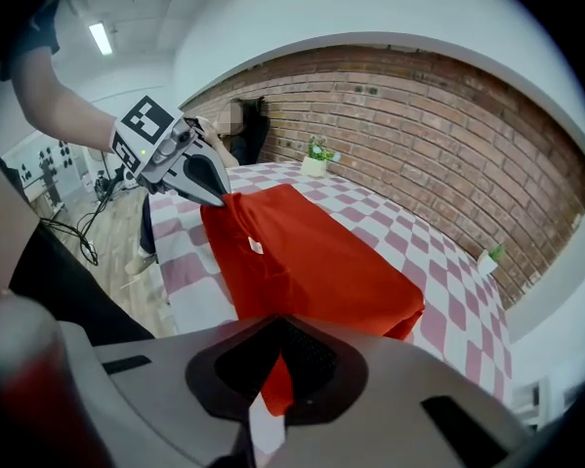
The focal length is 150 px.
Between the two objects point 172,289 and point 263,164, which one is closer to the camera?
point 172,289

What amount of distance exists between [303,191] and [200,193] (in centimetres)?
35.9

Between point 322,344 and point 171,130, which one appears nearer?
point 322,344

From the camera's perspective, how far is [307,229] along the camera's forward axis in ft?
0.929

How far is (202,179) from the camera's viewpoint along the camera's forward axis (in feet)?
0.705

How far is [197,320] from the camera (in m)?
0.141

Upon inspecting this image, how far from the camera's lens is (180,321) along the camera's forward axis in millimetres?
132

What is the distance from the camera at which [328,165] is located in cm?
76.7

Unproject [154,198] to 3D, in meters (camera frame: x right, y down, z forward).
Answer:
(-0.410, -0.113, 0.335)

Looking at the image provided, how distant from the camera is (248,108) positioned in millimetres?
826

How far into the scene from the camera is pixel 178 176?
167mm

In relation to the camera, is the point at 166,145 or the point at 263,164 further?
the point at 263,164

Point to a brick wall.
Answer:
[434, 115]

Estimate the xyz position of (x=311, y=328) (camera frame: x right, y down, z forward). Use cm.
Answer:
(1.2, 5.9, 8.2)

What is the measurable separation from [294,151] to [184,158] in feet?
2.759

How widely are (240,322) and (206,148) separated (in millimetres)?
250

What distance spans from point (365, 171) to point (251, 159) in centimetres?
74.3

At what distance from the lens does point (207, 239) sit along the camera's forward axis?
248mm
